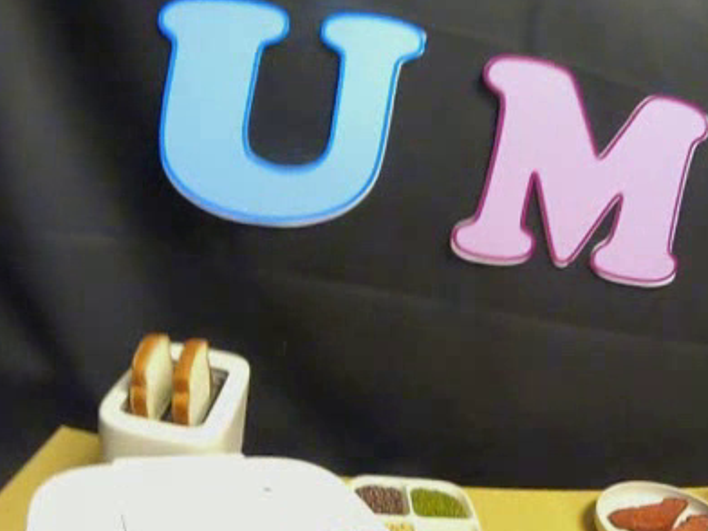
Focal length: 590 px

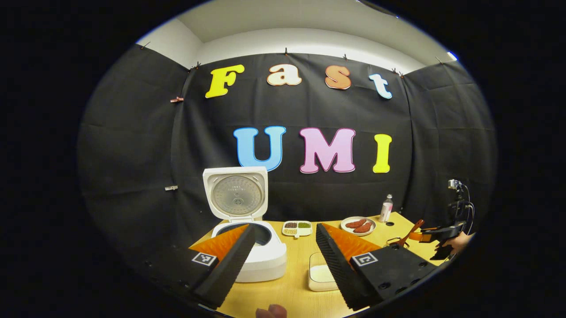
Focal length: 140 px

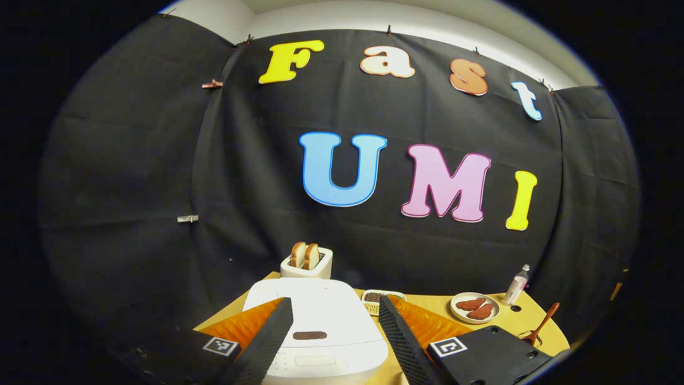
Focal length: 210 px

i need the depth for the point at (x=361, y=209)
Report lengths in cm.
I'd say 75.9cm.
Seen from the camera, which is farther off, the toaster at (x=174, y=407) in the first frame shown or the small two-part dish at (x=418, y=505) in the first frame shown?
It's the small two-part dish.
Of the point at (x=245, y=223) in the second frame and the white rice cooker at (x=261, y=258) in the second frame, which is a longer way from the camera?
The point at (x=245, y=223) in the second frame, I'd say.
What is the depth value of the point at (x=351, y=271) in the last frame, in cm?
It's 77.2cm away.
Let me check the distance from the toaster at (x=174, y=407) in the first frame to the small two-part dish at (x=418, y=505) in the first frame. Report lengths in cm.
~34.0cm
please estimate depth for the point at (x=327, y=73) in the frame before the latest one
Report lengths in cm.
About 79.9cm from the camera.
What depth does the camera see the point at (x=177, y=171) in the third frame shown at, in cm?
Maybe 66.0cm.
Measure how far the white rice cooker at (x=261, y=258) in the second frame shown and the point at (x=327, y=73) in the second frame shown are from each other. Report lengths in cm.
I get 119.7cm.
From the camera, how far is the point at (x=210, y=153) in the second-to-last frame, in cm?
The depth is 86.7cm.
